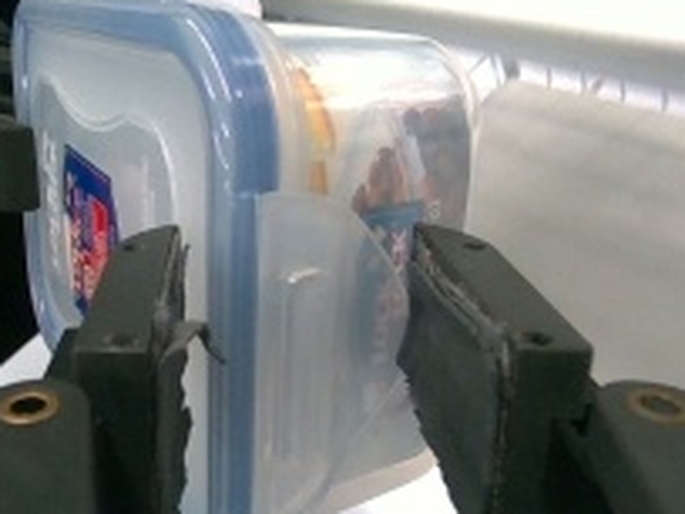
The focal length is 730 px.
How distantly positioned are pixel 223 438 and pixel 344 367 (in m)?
0.021

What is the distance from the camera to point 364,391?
0.116m

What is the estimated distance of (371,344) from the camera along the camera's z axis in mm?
112

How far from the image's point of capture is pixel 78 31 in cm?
15.2

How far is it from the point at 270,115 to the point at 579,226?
30.4cm

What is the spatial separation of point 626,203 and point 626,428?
31.7 cm

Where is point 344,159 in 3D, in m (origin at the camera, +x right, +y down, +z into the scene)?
(0.000, -0.013, 0.099)

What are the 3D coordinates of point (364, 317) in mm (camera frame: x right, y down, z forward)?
(3, 9, 108)

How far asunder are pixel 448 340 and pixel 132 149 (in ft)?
0.237

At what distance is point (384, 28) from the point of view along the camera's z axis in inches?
8.20

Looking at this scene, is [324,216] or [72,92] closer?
[324,216]

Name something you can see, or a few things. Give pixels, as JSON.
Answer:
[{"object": "container", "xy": [142, 125]}]

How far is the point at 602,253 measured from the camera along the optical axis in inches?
13.94

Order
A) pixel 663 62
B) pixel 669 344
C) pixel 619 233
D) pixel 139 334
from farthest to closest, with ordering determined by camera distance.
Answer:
pixel 619 233 → pixel 669 344 → pixel 663 62 → pixel 139 334

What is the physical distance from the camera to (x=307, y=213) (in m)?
0.095

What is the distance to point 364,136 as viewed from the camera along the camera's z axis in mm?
102

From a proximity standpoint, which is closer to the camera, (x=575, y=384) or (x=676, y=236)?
(x=575, y=384)

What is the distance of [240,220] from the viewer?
3.60 inches
